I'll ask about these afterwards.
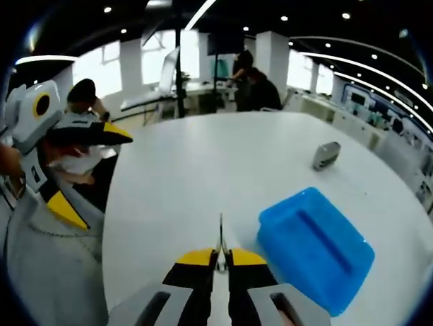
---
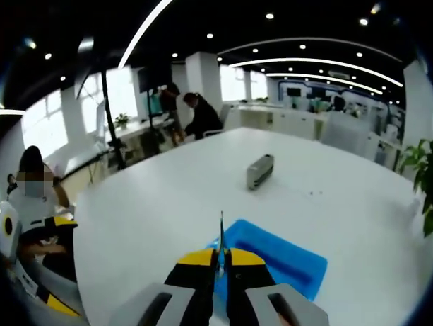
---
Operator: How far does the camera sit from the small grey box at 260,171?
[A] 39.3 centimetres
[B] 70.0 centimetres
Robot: [A]
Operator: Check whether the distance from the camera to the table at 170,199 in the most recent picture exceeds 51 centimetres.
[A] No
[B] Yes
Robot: [A]
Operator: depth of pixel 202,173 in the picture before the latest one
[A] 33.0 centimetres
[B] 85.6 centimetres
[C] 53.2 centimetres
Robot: [A]
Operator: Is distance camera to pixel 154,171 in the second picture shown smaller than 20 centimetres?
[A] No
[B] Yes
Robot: [A]
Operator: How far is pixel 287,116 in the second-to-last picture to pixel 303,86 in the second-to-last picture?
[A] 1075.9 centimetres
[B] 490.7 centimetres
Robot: [B]
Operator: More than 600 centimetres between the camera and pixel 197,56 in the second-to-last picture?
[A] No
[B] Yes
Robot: [A]
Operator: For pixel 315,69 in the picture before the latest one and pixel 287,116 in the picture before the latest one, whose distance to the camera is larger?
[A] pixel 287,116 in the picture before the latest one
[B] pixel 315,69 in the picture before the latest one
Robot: [B]
